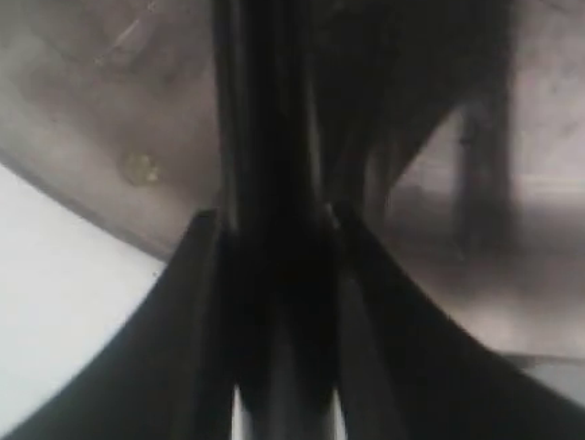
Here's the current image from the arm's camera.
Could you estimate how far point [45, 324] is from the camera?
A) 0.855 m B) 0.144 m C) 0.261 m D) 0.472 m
B) 0.144 m
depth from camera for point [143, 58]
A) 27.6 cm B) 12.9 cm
B) 12.9 cm
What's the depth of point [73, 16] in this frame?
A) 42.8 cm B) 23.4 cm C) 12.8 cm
C) 12.8 cm
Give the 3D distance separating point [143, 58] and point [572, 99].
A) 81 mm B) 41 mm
A) 81 mm
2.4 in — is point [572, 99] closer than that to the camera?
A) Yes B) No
B) No
